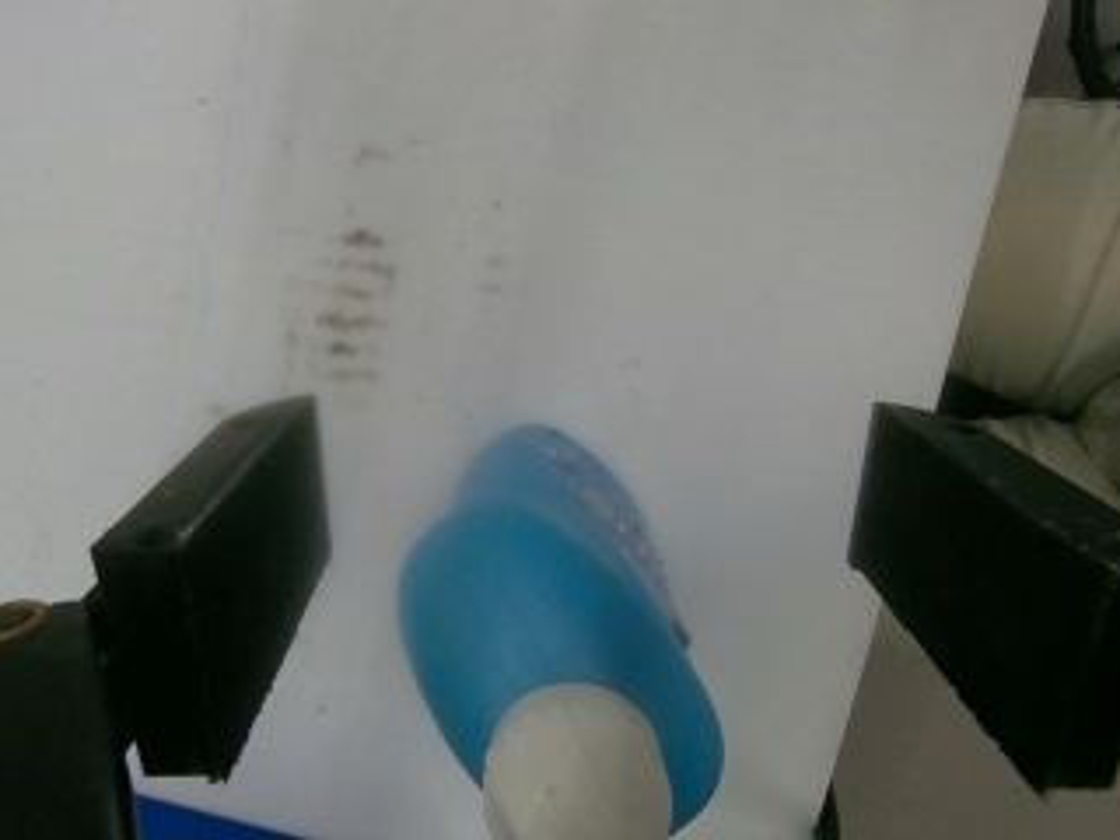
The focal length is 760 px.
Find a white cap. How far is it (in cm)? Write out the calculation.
Pixel: (572, 764)
Edges: (488, 761), (659, 761)
Size in pixels = 659 - 488 = 171 px
Actual size ~ 3.0 cm
Distance = focal length * actual size / size in pixels = 760 * 3.0 / 171 = 13.3 cm
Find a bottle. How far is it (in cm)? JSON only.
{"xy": [544, 631], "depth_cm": 15.0}
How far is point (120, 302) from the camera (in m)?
0.317
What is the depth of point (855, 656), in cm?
31.4
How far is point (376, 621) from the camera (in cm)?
32.6
